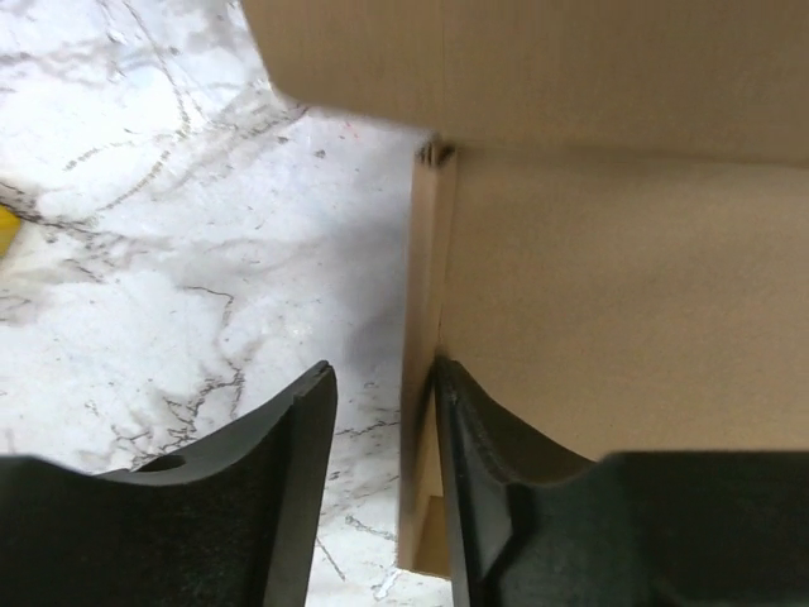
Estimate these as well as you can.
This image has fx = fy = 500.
If the robot kept only the right half of the image, would the yellow block at [9, 224] still be visible? no
Suppose the arm on whichever side of the frame is closer handles the narrower ready-made brown box at [611, 220]. Is that the left-side arm? no
